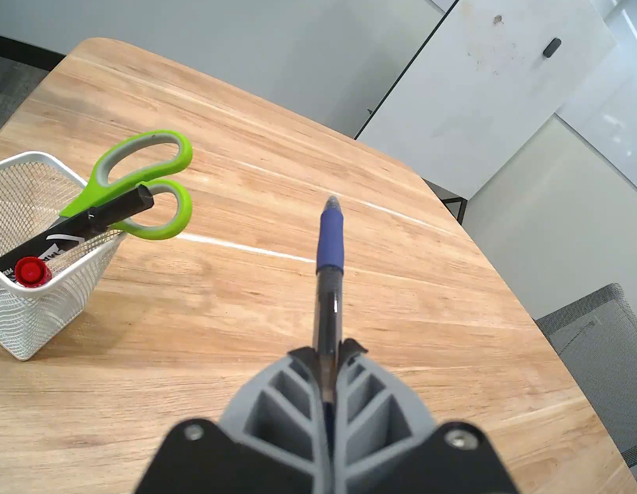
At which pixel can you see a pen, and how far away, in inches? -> (328, 261), 6.6 inches
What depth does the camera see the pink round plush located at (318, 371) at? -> pink round plush not found
